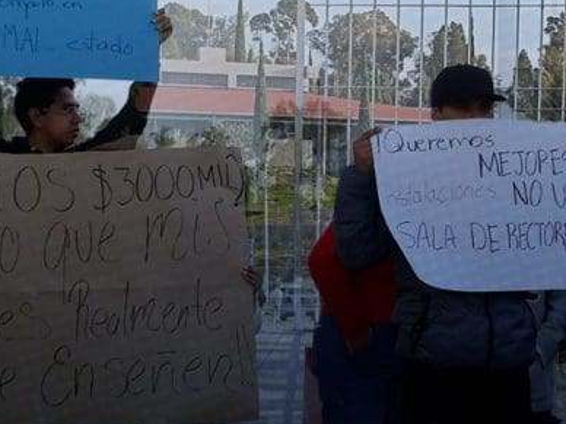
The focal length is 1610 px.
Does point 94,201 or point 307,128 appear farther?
point 307,128

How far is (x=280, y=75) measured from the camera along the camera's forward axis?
341 inches

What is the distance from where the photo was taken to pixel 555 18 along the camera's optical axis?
30.2 ft

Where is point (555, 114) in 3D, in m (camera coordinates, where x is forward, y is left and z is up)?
(9.20, -1.54, 0.55)

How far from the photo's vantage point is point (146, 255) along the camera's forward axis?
479 cm

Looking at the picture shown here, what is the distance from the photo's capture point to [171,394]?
4.77 meters

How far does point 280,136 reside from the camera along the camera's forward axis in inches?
332

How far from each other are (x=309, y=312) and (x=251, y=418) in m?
3.32

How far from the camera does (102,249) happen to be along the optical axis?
478cm

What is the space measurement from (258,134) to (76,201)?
11.9ft

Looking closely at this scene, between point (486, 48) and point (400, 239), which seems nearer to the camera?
point (400, 239)

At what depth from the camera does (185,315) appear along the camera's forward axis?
481 cm

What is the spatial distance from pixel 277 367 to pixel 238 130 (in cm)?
161

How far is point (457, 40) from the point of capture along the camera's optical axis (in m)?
8.97

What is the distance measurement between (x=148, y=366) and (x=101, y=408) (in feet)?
0.62

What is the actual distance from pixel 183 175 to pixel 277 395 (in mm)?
4838

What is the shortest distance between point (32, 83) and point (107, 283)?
75 centimetres

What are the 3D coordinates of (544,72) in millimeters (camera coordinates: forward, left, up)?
(9146, -1474, 790)

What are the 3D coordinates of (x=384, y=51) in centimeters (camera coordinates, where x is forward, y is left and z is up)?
(883, -55, 88)

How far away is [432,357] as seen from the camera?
4822mm
